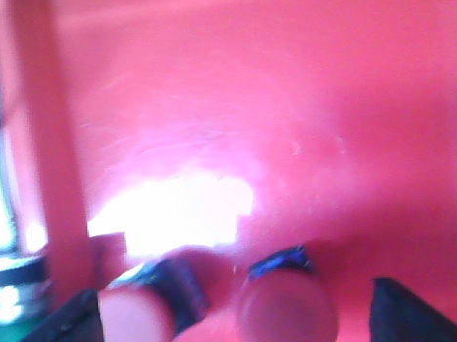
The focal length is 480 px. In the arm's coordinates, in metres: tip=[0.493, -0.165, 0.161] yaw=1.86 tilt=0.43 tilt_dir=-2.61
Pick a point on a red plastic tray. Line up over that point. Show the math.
Red plastic tray: pixel (352, 114)
Going straight down, the gripper lands at: (261, 285)
Error right in the picture ≈ 0.045 m
Error up in the picture ≈ 0.076 m
Picture right, in the arm's axes = (cos(yaw), sin(yaw)) = (cos(1.86), sin(1.86)) = (-0.285, 0.958)
Picture up, in the arm's axes = (-sin(yaw), cos(yaw)) = (-0.958, -0.285)
Move = error right × picture right + error up × picture up = 0.045 × (-0.285, 0.958) + 0.076 × (-0.958, -0.285) = (-0.086, 0.021) m
Goal = tip + move = (0.493, -0.165) + (-0.086, 0.021) = (0.407, -0.144) m
Distance to move = √((-0.086)² + 0.021²) = 0.089 m
Already lined up (within 0.02 m)? 0.089 ≥ 0.02, so no
